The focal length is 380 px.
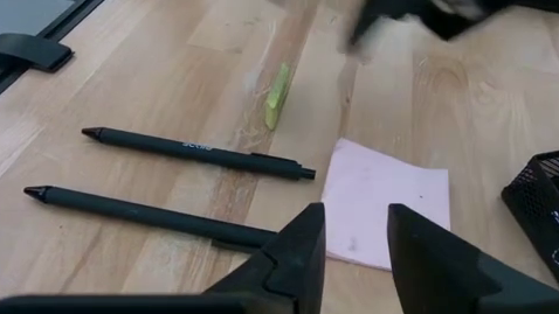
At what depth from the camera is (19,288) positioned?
0.620 ft

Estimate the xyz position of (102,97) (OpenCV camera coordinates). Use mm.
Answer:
(-120, -41, 271)

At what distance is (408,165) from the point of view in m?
0.24

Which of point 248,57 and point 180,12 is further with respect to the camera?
point 180,12

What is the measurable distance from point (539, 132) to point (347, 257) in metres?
0.19

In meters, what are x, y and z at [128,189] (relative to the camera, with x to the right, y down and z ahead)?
(-0.085, 0.019, 0.225)

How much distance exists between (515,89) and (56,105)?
1.133ft

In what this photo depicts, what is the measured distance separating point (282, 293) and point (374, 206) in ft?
0.56

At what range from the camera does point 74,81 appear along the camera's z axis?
0.921ft

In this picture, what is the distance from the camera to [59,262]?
0.20 m

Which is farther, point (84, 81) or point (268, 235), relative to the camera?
point (84, 81)

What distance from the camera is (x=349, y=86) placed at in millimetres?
289

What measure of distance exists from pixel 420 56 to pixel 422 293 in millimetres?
283

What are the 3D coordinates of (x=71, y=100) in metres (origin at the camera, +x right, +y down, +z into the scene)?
(-0.139, -0.038, 0.268)

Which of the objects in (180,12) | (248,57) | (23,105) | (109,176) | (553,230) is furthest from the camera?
(180,12)

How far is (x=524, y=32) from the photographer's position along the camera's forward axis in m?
0.35

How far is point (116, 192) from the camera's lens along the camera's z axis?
0.22m

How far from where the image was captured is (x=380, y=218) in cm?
21.4

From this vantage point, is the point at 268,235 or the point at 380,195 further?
the point at 380,195

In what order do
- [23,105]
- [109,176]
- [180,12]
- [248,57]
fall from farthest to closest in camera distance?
1. [180,12]
2. [248,57]
3. [23,105]
4. [109,176]

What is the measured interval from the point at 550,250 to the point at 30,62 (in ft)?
1.17

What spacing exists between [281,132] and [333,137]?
0.117 feet

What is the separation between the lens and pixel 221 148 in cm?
24.6
